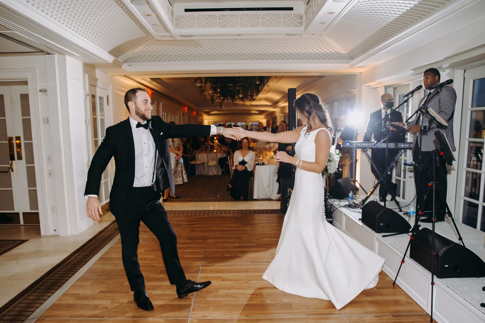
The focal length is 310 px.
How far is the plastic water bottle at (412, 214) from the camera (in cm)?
396.3
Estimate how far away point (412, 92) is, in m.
3.44
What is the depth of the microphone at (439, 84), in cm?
288.5
